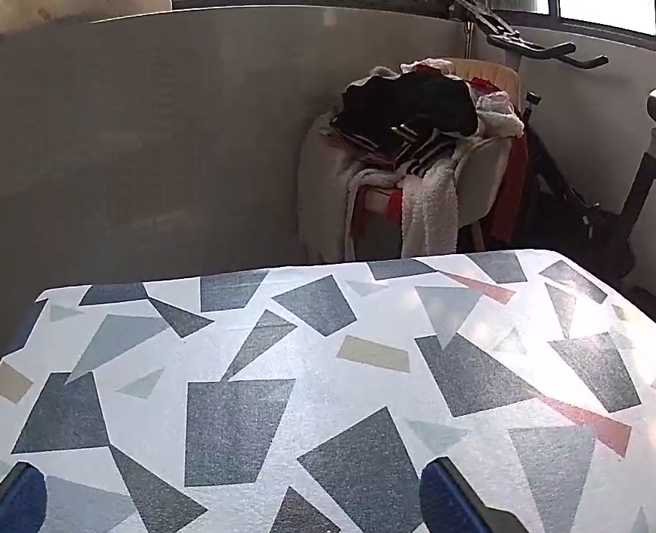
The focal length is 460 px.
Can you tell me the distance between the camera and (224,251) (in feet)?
4.705

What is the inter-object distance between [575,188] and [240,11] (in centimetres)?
131.0

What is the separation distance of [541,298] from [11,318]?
126.1cm

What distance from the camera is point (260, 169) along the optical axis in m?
1.414

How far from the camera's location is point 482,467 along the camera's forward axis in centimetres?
38.3

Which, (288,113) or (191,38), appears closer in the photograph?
(191,38)

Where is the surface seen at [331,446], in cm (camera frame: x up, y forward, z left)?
(-16.6, 40.8, -0.7)

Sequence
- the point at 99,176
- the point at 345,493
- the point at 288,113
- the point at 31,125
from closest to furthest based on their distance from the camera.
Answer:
the point at 345,493 → the point at 31,125 → the point at 99,176 → the point at 288,113

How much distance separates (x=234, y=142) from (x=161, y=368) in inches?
37.72

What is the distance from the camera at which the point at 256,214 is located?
1462 millimetres

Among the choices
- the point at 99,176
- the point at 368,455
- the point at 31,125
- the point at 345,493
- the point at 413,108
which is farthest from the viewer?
the point at 413,108

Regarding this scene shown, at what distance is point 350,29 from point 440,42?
50.4 centimetres

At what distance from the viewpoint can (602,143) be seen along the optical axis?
146.1 centimetres

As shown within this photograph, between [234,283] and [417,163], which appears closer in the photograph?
[234,283]

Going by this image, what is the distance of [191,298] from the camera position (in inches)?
25.87

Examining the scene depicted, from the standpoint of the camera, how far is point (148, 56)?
1072 mm

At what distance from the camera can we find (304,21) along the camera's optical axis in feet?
4.355

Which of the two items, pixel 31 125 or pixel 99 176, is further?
pixel 99 176

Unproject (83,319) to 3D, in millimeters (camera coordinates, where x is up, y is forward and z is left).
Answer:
(-71, 599, 351)

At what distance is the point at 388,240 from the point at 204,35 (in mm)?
770

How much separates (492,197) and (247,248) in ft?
2.570

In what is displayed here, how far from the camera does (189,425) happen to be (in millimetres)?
425

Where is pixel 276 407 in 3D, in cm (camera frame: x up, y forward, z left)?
(-14.4, 45.5, 5.1)
